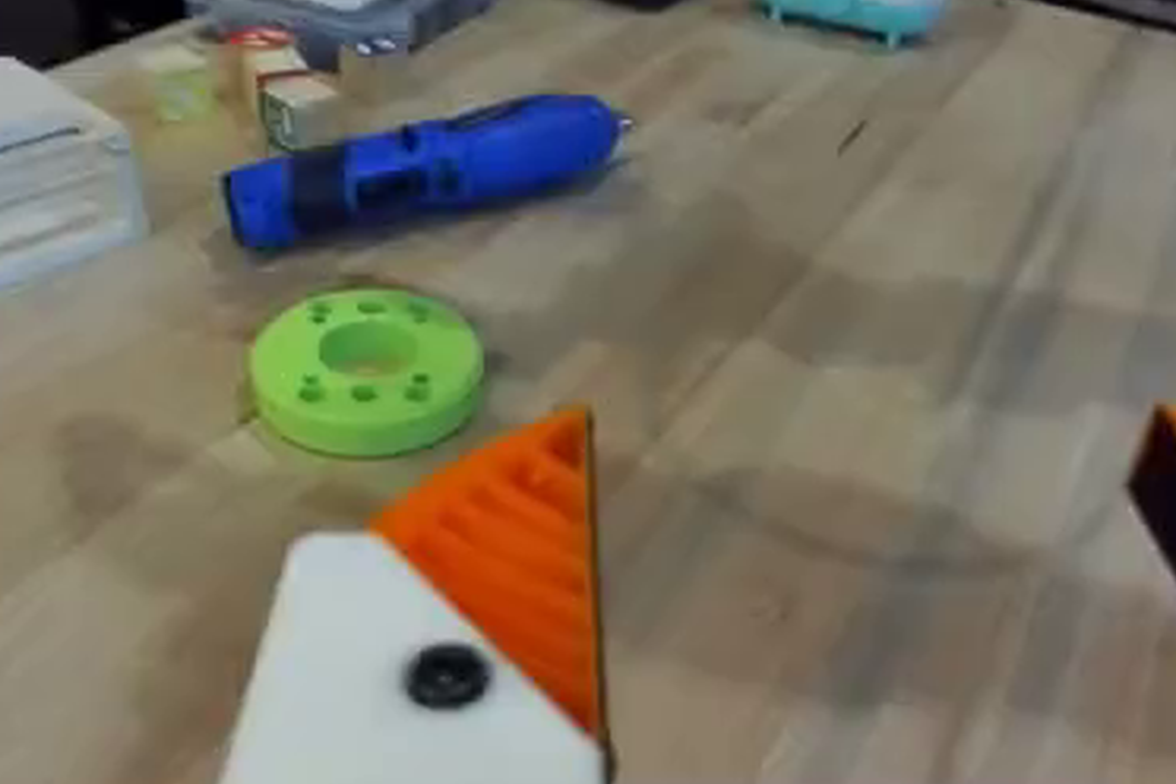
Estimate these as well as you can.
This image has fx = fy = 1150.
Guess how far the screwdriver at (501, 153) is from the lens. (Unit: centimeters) 55 centimeters.
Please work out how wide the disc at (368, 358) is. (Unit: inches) 3 inches.
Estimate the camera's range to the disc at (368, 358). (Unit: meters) 0.46 meters.
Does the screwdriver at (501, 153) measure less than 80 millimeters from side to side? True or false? True.
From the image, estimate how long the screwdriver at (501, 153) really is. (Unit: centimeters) 20 centimeters.
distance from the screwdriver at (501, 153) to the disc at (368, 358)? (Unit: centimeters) 15 centimeters.
